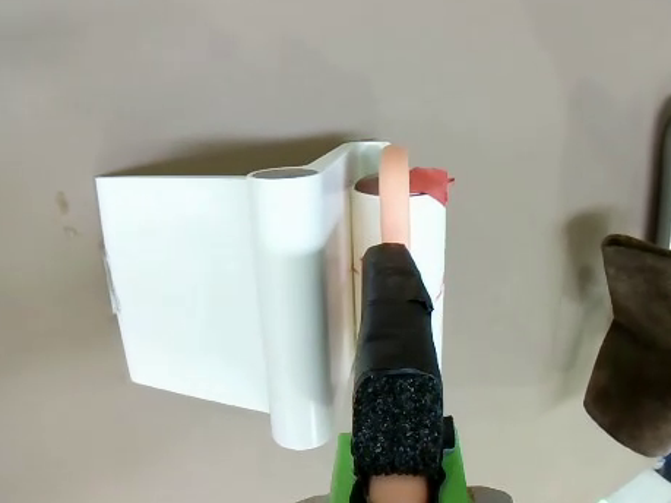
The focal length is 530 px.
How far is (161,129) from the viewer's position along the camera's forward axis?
0.23 meters

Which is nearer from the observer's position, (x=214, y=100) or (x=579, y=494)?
(x=214, y=100)

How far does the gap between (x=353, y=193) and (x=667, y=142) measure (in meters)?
0.34

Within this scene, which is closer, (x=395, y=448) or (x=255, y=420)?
(x=395, y=448)

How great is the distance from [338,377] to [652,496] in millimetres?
770

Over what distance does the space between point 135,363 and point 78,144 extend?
0.11m

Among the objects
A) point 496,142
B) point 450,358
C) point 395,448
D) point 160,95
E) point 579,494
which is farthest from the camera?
point 579,494

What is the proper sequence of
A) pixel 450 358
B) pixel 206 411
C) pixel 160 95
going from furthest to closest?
pixel 450 358 → pixel 206 411 → pixel 160 95

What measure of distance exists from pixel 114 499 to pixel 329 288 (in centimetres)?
19.3

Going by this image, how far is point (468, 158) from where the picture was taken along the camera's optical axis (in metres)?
0.31

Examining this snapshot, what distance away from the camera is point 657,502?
666 mm

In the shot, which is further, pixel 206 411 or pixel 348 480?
pixel 206 411

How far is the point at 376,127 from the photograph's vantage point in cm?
27.7

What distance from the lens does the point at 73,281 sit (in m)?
0.23

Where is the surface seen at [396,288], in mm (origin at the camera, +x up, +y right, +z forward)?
(-10, 17, 145)

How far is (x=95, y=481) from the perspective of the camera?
0.836 ft

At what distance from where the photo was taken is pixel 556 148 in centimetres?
34.0

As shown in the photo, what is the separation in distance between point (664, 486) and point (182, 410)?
2.635 ft

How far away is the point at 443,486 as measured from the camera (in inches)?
4.28

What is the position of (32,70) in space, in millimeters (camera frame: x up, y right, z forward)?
(80, -130, 195)

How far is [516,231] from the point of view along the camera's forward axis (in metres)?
0.34

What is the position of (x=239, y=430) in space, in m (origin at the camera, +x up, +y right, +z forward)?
(-0.101, -0.056, 0.288)

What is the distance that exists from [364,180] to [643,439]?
0.30m
